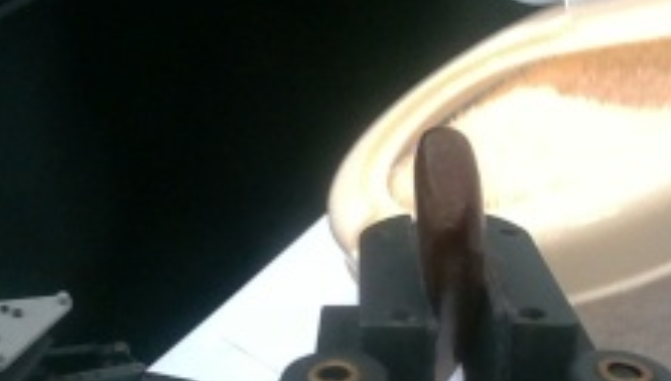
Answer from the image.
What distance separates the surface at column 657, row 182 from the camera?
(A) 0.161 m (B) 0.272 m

A

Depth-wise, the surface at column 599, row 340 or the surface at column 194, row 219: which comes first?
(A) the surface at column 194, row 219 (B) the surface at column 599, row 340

B

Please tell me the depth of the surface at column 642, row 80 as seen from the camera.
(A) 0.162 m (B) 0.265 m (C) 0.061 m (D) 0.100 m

B

